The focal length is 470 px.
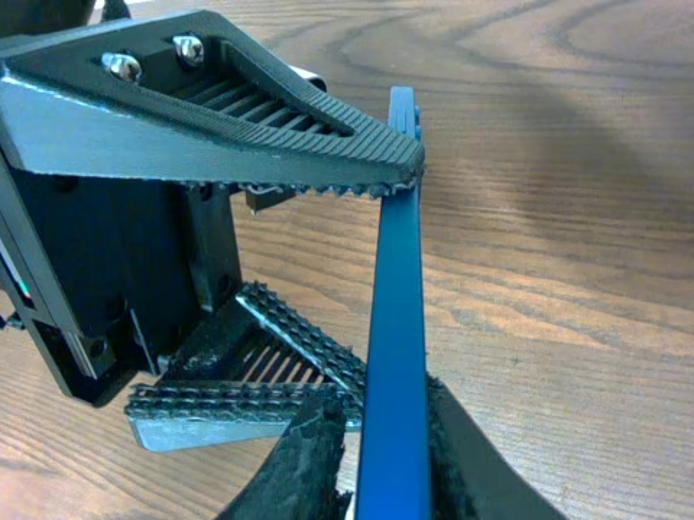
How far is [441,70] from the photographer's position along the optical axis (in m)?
0.400

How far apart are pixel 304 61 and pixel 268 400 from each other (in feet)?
1.310

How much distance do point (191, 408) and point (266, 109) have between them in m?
0.090

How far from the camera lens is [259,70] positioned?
0.104m

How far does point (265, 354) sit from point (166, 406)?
38 millimetres

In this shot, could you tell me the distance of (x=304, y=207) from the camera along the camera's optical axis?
0.411 metres

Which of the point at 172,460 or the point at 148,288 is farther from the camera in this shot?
the point at 172,460

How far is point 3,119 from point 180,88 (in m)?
0.033

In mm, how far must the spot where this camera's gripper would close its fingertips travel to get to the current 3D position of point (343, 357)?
57

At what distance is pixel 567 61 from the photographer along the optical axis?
1.184 feet

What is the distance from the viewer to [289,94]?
0.329 ft

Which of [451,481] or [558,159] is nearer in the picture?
[451,481]

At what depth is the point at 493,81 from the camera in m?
0.379

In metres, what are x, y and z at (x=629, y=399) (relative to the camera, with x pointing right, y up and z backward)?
(0.174, -0.086, -0.281)

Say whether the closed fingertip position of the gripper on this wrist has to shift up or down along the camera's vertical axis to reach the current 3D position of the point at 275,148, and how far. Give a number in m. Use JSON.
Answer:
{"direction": "up", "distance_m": 0.054}

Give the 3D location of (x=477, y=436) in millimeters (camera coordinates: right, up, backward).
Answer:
(21, -28, -73)

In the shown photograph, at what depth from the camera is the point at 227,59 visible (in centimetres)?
10.9

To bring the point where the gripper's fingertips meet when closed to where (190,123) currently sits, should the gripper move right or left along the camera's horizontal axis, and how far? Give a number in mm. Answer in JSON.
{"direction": "left", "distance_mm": 30}

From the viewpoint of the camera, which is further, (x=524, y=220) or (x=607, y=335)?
(x=524, y=220)

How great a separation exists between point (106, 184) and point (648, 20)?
15.92 inches

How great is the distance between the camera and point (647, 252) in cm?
30.1

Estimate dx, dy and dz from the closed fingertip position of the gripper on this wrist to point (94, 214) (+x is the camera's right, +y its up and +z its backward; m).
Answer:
(-0.064, 0.045, -0.019)

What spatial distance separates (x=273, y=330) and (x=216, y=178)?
0.284ft

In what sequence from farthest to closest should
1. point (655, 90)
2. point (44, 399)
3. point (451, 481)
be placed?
point (44, 399) → point (655, 90) → point (451, 481)

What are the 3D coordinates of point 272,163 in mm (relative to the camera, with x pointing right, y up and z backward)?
(-13, 17, -85)

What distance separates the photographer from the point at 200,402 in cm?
14.1

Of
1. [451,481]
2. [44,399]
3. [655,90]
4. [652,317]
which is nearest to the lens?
[451,481]
